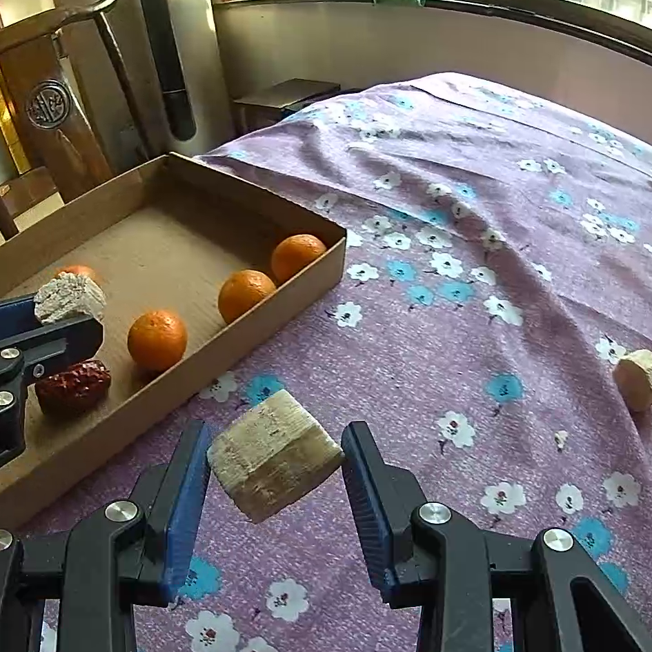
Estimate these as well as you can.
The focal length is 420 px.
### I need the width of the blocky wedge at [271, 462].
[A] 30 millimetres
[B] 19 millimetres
[A]

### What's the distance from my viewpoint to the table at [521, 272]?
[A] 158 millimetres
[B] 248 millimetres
[B]

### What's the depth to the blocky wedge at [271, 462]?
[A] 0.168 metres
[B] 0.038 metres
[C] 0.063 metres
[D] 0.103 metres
[D]

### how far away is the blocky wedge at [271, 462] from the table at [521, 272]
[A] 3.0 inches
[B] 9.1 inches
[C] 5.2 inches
[B]

